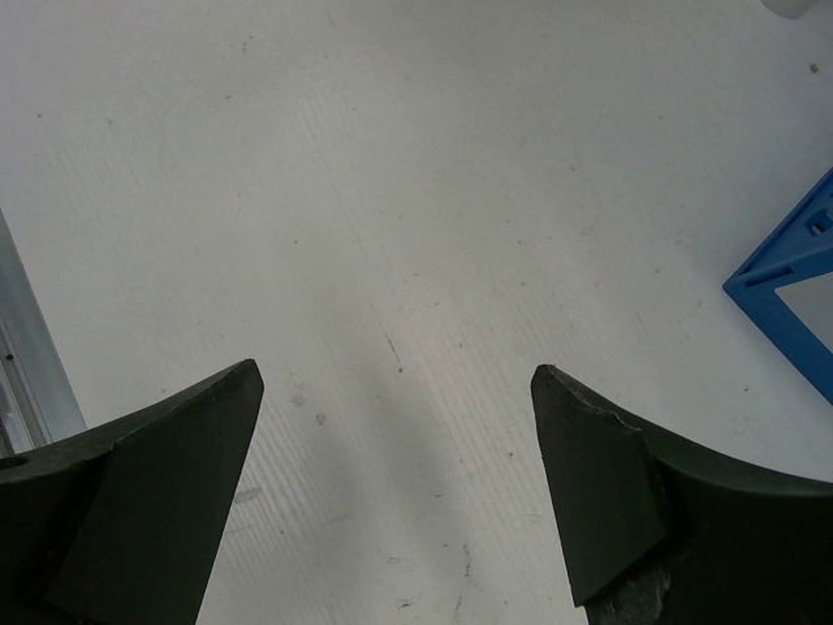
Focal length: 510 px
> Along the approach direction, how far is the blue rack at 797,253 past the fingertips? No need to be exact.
11 centimetres
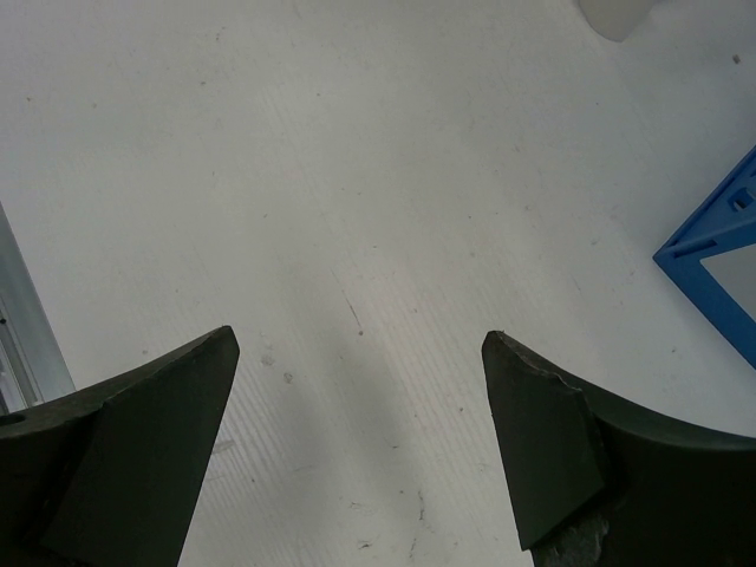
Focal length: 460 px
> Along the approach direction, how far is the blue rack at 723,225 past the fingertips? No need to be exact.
11 centimetres
